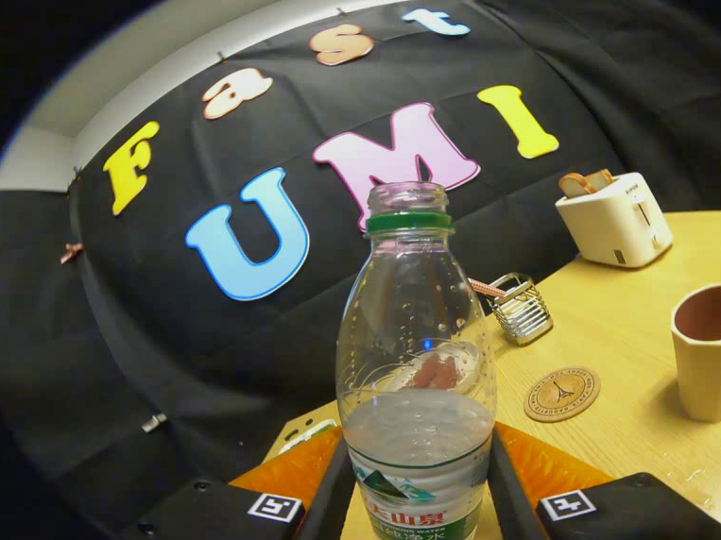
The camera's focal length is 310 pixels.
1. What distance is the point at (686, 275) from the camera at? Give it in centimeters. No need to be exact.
Maybe 27 cm.
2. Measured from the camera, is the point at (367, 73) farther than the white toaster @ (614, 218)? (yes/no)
yes
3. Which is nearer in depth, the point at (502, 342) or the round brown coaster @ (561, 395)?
The round brown coaster @ (561, 395) is closest.
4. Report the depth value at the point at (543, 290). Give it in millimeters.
Estimated at 558 mm.
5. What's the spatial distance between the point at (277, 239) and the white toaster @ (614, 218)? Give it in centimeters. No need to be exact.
About 69 cm.
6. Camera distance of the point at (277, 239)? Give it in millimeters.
709 mm.
